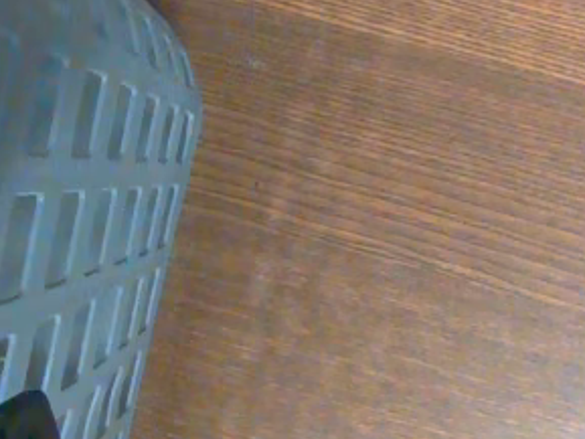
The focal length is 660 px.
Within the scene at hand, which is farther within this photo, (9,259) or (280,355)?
(280,355)

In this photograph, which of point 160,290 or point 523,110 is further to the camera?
point 160,290

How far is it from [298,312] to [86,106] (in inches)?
6.67

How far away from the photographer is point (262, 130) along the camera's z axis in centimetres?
33.3

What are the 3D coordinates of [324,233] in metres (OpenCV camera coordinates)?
(0.017, 0.007, 0.327)

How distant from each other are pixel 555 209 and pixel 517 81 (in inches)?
2.52

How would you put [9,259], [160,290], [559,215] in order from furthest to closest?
1. [160,290]
2. [559,215]
3. [9,259]

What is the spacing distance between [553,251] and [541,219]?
0.054ft

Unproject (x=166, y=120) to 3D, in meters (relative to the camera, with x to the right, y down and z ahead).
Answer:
(-0.048, -0.039, 0.265)

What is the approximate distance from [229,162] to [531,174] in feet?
0.489

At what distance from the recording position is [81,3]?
18.6 cm

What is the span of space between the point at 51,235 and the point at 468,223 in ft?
0.628

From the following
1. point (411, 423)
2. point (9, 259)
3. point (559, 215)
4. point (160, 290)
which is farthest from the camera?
point (160, 290)

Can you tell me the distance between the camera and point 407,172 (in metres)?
0.316

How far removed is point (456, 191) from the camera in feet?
1.020

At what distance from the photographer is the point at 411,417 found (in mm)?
320

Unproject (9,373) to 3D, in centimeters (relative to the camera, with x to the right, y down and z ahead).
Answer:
(-7.3, 4.0, 18.6)

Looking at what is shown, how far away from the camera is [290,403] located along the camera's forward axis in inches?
13.14

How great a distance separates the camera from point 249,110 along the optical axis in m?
0.334

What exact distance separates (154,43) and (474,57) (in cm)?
15.1

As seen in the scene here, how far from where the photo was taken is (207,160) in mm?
340

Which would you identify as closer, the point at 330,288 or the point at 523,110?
the point at 523,110

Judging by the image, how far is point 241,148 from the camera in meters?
0.335
